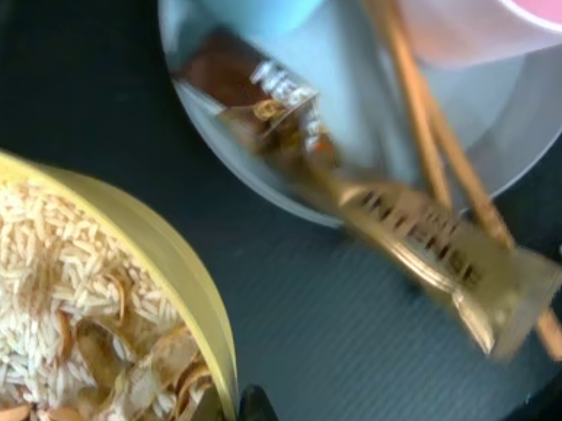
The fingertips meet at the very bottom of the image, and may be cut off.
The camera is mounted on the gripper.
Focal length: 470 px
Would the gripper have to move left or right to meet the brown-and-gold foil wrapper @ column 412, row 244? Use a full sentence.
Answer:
With the gripper as reference, the brown-and-gold foil wrapper @ column 412, row 244 sits to the right.
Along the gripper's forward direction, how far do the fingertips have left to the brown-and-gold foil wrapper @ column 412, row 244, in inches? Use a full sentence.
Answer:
Measured along the approach axis, the fingertips are short of the brown-and-gold foil wrapper @ column 412, row 244 by 3.5 inches.
